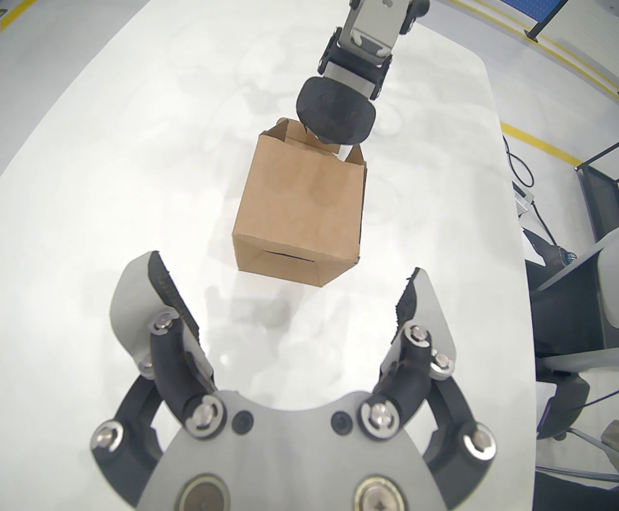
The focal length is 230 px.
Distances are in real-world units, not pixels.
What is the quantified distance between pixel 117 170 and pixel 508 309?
0.450 metres

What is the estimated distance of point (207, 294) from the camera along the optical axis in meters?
0.196

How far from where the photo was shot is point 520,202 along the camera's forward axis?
1053 mm

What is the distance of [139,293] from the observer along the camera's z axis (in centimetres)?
7.8

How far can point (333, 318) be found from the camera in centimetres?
21.3

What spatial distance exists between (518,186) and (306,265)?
4.833 ft

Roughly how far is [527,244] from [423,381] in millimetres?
840

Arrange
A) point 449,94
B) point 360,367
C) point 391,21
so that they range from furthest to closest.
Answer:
point 449,94
point 360,367
point 391,21

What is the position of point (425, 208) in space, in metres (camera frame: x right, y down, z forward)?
(0.160, -0.063, 0.281)

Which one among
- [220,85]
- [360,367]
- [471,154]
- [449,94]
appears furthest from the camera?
[449,94]

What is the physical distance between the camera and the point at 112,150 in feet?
0.720

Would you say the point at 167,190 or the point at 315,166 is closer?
the point at 315,166

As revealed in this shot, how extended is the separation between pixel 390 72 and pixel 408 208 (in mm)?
248

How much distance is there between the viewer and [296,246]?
141mm

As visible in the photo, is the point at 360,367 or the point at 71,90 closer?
the point at 360,367

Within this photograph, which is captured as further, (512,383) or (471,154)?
(471,154)

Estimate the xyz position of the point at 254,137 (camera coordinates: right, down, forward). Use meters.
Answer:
(-0.046, -0.138, 0.258)

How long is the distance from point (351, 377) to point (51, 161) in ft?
1.130

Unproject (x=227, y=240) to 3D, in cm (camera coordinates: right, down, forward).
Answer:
(-6.4, -1.8, 21.5)

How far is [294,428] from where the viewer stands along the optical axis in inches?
2.20

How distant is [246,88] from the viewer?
0.914 ft

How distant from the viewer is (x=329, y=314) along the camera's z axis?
0.213 meters

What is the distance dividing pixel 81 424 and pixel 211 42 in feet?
1.419
